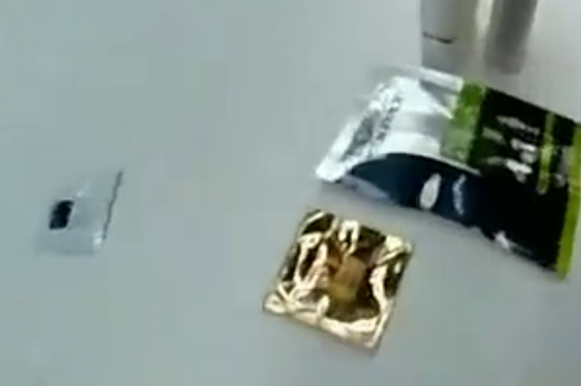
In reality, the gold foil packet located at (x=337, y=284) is 6.1cm wide.
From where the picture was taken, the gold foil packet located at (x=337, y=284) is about 21.1cm away.
